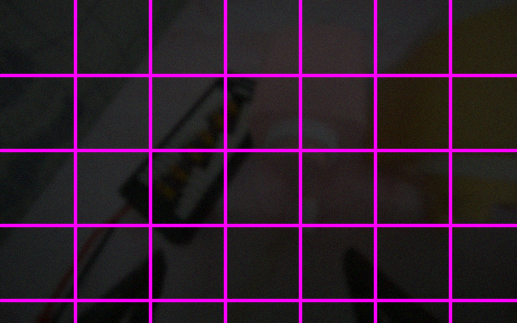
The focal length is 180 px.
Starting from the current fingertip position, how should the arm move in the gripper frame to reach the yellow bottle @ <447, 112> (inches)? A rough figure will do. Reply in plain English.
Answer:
To get to the yellow bottle @ <447, 112>: 3 in right, 3 in up and 0 in forward.
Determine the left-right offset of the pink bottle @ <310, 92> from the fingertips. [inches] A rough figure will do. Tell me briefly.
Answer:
1 in right.
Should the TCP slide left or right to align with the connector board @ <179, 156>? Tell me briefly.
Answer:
Easy: left.
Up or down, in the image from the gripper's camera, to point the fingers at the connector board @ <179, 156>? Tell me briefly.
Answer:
Direction: up.
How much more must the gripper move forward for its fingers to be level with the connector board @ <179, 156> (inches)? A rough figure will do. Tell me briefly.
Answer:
Approx. 3 in.
